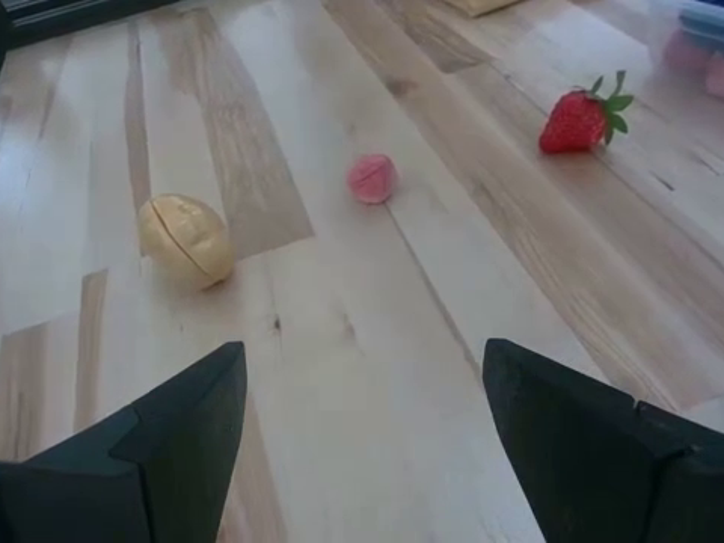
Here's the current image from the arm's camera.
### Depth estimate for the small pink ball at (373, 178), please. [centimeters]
27.3 centimetres

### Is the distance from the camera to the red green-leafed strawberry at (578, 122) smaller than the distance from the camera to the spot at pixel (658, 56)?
yes

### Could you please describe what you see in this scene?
A pale wooden surface with a plank pattern holds a rounded cream-coloured object with a dark seam, a small pink ball and a red strawberry with green leaves. Part of a clear container with pinkish items inside shows at the upper right. Two dark gripper fingers reach in from the bottom corners.

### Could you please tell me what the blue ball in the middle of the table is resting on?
The ball there is actually pink rather than blue, and it is resting on the pale wooden surface.

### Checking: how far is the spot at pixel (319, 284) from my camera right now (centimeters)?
24.9 centimetres

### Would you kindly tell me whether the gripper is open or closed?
The gripper is open, with a wide gap between its two dark fingers.

